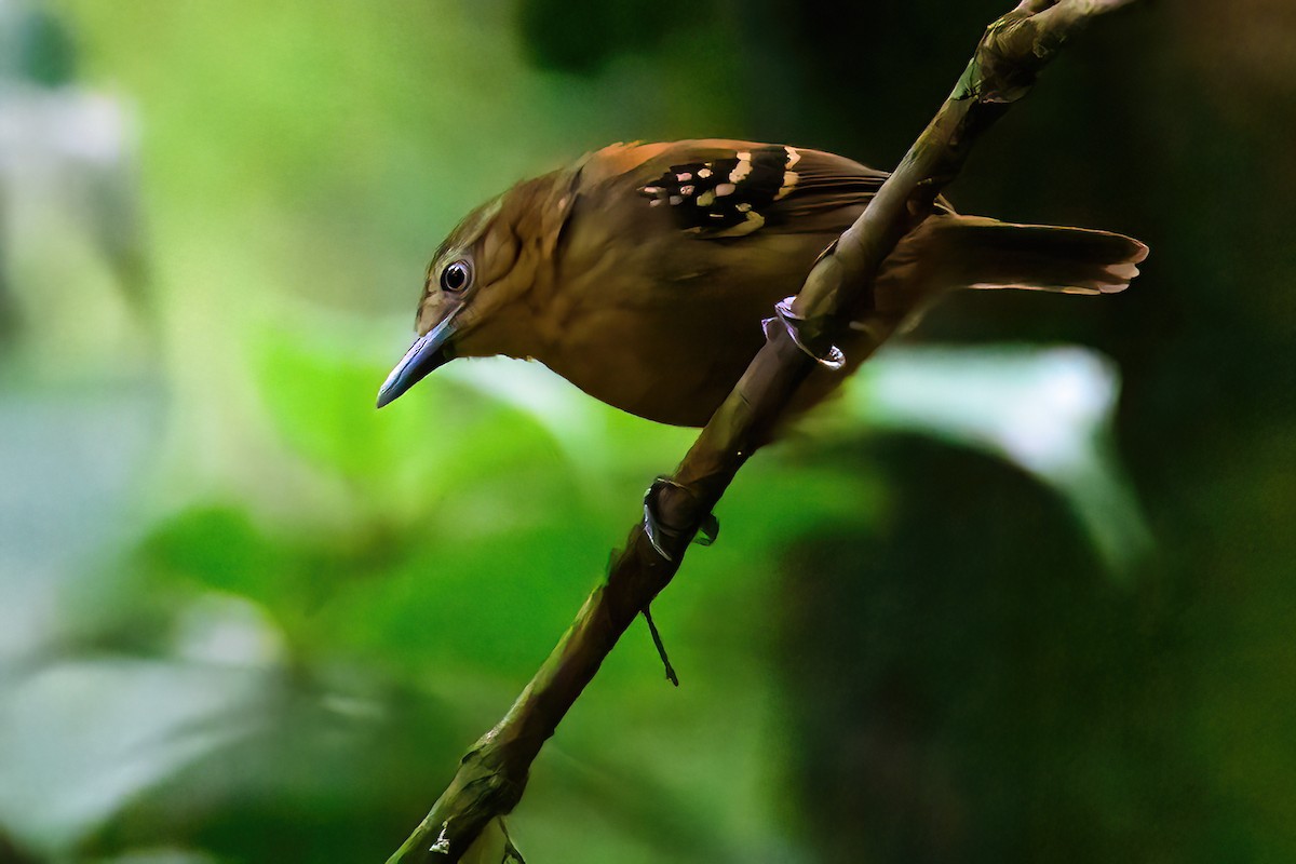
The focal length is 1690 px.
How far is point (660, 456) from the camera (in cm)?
30.2
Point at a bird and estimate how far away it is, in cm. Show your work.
Position in the image: (704, 268)
Endpoints: (423, 294), (1139, 242)
Size in the image = √((1139 - 423)² + (294 - 242)²) = 718 px
True size ≈ 12.5 cm
Depth = focal length · true size / size in the image = 1690 · 12.5 / 718 = 29.4 cm
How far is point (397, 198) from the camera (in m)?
0.311
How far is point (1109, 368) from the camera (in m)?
0.299
